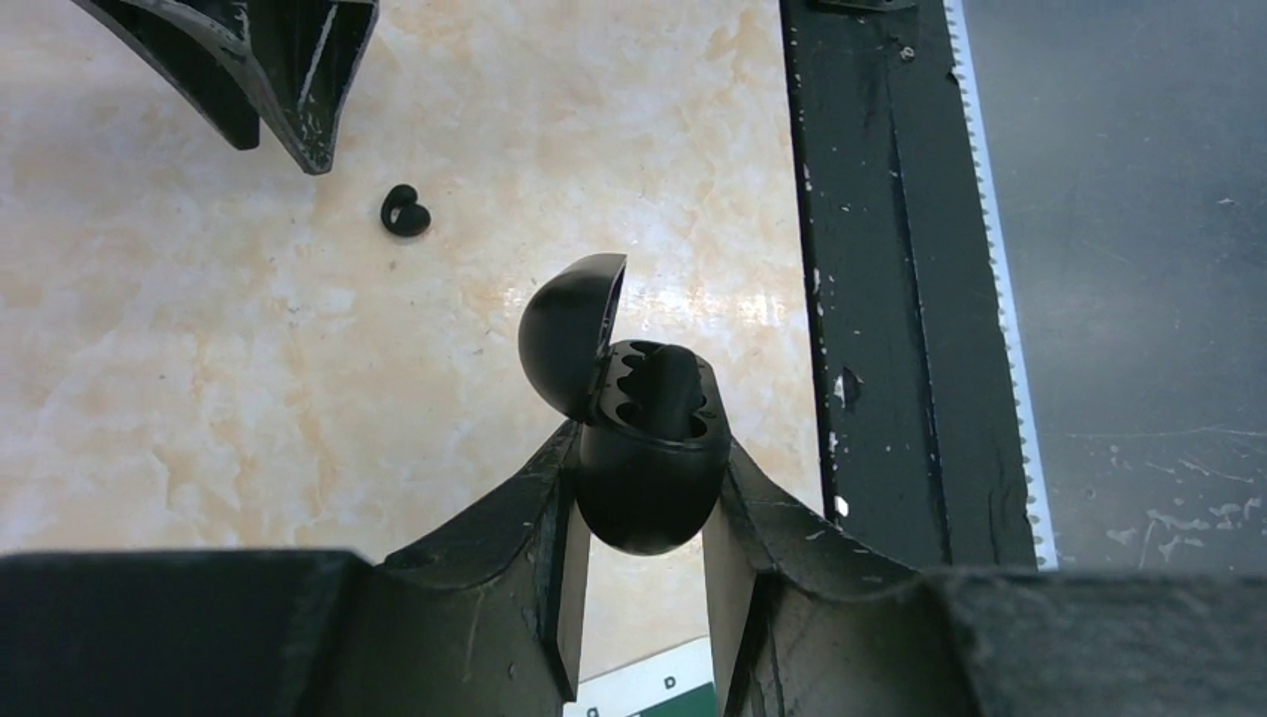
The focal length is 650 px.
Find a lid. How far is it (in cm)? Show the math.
Location: (570, 312)
Endpoints: (522, 321), (608, 339)
Size in the image = √((608 − 522)² + (339 − 321)²) = 88 px
Actual size ≈ 1.4 cm
Depth = focal length × actual size / size in the image = 650 × 1.4 / 88 = 10.3 cm
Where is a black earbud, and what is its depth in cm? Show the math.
Location: (407, 217)
Endpoints: (390, 193), (416, 235)
Size in the image = √((416 − 390)² + (235 − 193)²) = 49 px
Actual size ≈ 2.5 cm
Depth = focal length × actual size / size in the image = 650 × 2.5 / 49 = 33.2 cm
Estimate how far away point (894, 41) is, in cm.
41.9
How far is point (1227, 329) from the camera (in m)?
0.414
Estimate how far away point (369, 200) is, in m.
0.328
